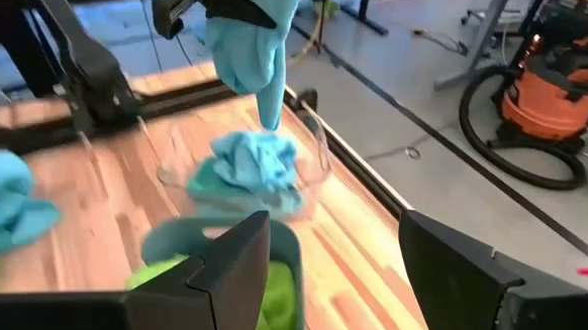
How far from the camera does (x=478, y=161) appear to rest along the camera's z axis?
75.02 inches

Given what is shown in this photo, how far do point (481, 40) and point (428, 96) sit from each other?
0.591m

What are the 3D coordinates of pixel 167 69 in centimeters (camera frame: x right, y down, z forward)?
(-92.7, -70.3, 243.9)

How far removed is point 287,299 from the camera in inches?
14.92

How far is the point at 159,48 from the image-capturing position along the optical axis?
2.650 m

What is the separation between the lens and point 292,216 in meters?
0.562

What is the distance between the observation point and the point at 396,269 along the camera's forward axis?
50.0 cm

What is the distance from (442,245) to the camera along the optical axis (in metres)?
0.077

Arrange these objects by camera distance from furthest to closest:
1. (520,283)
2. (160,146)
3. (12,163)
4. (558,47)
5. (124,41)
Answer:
1. (124,41)
2. (558,47)
3. (160,146)
4. (12,163)
5. (520,283)

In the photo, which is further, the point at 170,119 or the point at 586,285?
the point at 586,285

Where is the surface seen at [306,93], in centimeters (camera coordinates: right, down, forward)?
(3.1, -16.8, 77.0)

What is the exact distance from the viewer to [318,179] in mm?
620

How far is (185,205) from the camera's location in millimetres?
570

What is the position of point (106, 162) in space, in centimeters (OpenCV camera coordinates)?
(-35.3, -0.4, 63.0)

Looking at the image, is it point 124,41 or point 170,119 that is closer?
point 170,119

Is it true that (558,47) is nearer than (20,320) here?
No

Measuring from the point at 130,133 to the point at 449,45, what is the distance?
3131 mm

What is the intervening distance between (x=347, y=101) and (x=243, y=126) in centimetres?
168.6

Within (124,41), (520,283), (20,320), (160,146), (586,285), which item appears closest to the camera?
(20,320)

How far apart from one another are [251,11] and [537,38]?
2.632m

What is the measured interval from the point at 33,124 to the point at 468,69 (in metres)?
2.736

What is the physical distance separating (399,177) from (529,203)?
70.8 cm

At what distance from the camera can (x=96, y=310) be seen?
35mm
